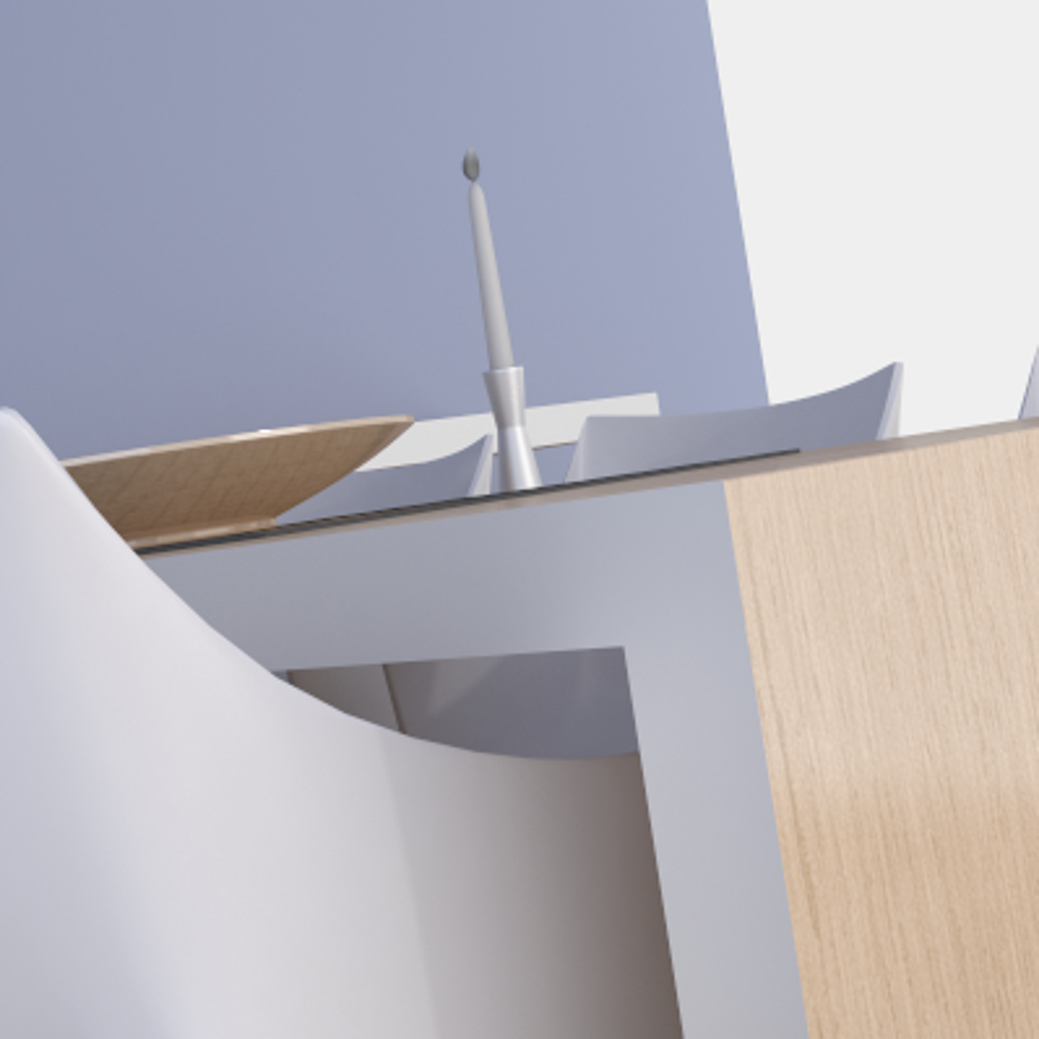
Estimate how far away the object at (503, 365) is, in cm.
228.7
